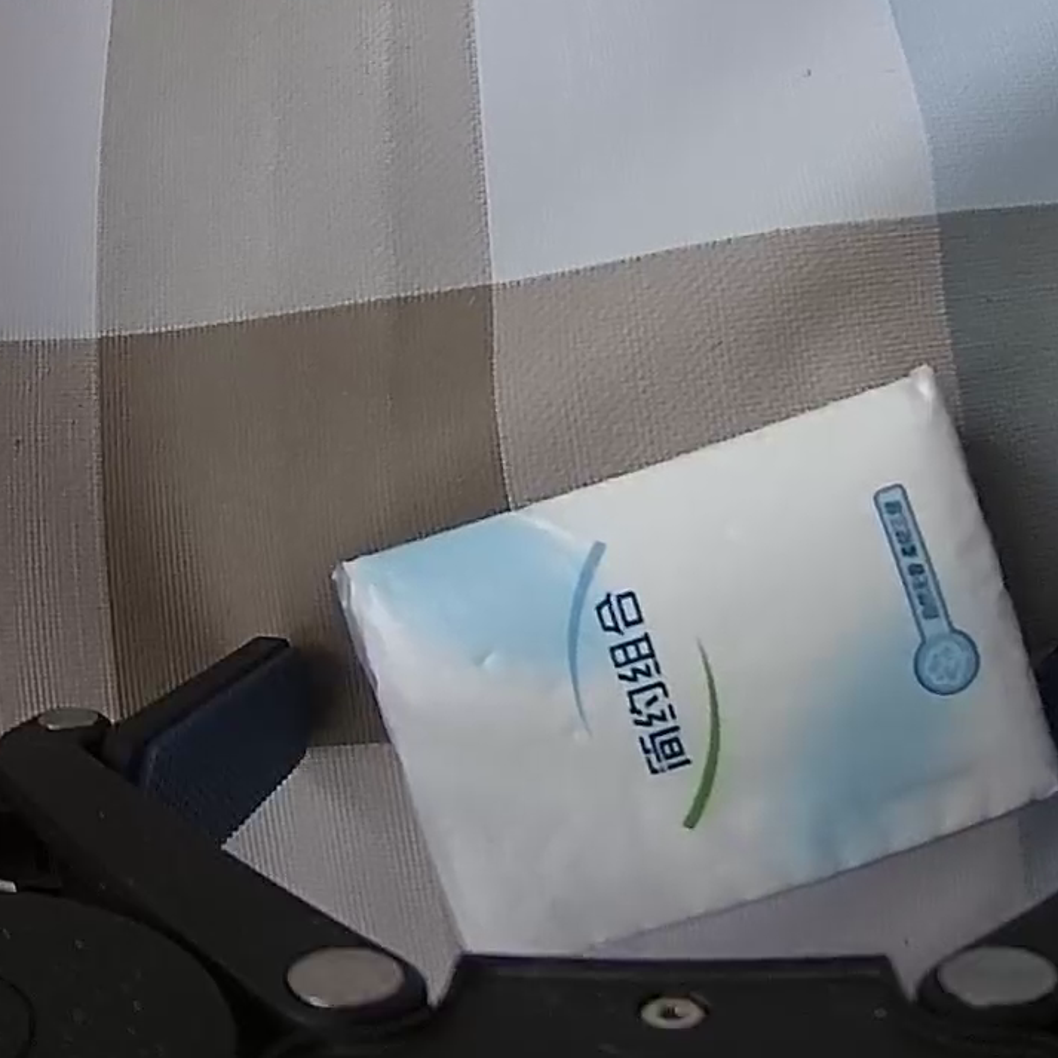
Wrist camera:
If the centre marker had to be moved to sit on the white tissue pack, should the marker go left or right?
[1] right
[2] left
[1] right
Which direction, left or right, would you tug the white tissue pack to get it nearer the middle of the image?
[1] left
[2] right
[1] left
